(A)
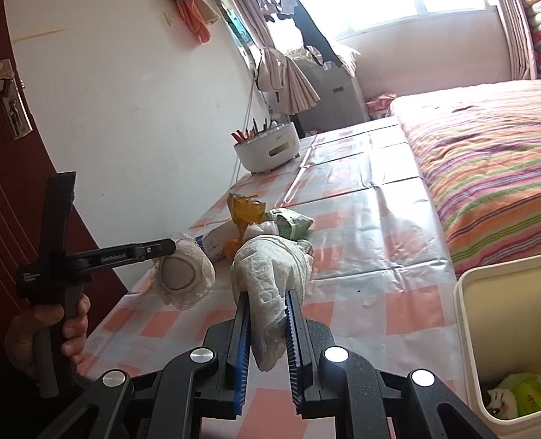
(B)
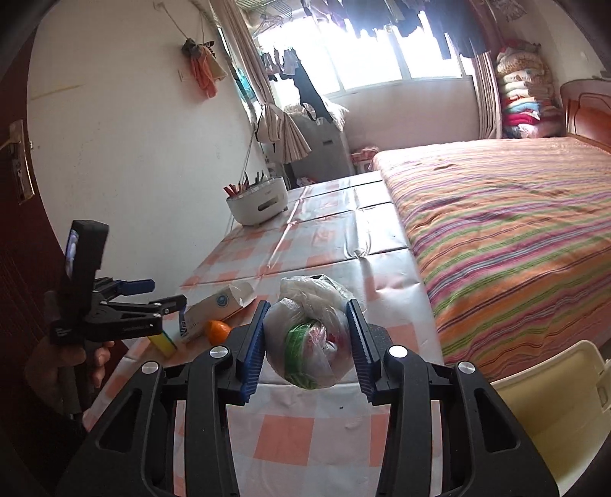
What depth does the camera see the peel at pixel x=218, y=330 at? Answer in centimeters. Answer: 31.9
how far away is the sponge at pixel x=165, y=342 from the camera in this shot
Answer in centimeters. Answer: 32.6
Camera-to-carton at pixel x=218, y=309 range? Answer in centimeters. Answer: 35.8
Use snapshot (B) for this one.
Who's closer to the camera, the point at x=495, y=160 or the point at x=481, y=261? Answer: point at x=481, y=261
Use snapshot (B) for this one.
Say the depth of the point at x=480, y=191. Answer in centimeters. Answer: 49.1
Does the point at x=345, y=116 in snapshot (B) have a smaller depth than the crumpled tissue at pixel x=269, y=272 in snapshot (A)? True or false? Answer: false
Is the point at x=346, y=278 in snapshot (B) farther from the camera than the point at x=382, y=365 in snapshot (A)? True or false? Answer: true
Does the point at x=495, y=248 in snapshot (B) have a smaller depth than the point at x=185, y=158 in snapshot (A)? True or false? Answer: true
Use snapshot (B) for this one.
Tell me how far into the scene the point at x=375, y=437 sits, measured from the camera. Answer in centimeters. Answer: 15.9
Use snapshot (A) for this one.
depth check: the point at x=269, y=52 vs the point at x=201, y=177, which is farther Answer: point at x=269, y=52
